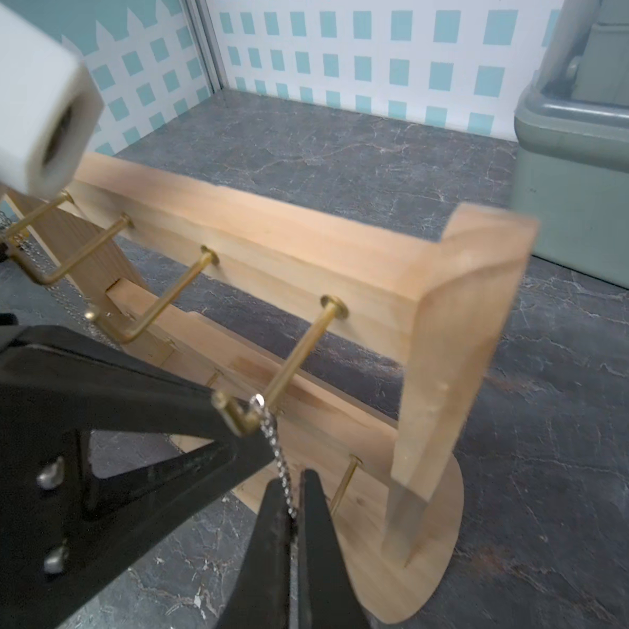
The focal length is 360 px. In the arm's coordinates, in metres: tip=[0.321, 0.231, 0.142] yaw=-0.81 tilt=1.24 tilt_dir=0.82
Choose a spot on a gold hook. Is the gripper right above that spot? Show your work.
Gold hook: at (301, 351)
Going straight down, the gripper lands at: (336, 592)
Error right in the picture ~ 0.010 m, ignoring height (the point only appears left of the landing spot because of the viewpoint)
Error up in the picture ~ 0.014 m
Picture right, in the arm's axes = (cos(yaw), sin(yaw)) = (cos(-0.81), sin(-0.81)) = (0.689, -0.724)
Picture up, in the arm's axes = (-sin(yaw), cos(yaw)) = (0.724, 0.689)
Move = error right * picture right + error up * picture up = 0.010 * (0.689, -0.724) + 0.014 * (0.724, 0.689) = (0.017, 0.002) m
New position = tip + move = (0.321, 0.231) + (0.017, 0.002) = (0.338, 0.233) m
Length of the move = sqrt(0.017**2 + 0.002**2) = 0.017 m
Lined up (within 0.02 m)? 0.017 < 0.02, so yes
